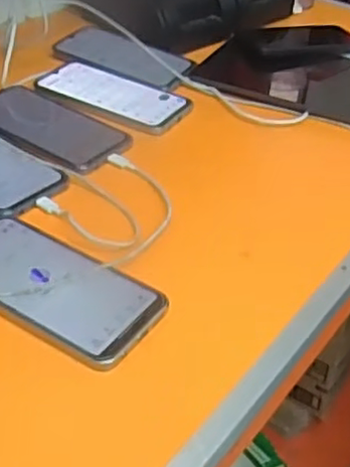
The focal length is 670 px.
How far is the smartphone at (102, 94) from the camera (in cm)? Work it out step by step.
Edges: (45, 74), (179, 118)
True span parallel to the image plane ≈ 15.6 cm
Apparent span = √((179 − 45)² + (118 − 74)²) = 141 px
Depth = focal length × true span / apparent span = 670 × 15.6 / 141 = 74.1 cm
